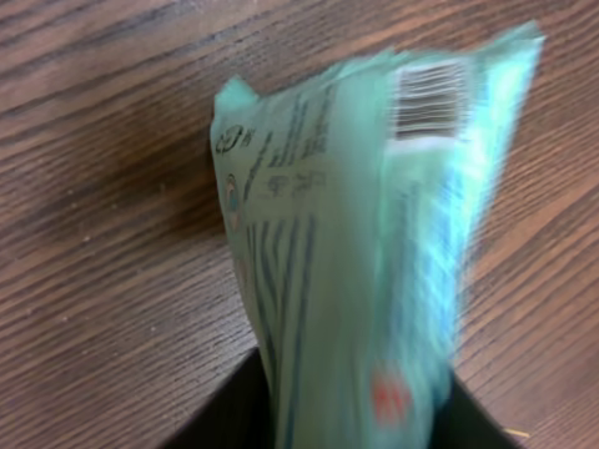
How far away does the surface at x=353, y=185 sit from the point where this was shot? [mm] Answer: About 81 mm.
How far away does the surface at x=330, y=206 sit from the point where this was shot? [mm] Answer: About 79 mm.
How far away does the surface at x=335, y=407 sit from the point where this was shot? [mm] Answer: About 63 mm.
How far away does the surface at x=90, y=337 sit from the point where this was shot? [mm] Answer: About 139 mm.
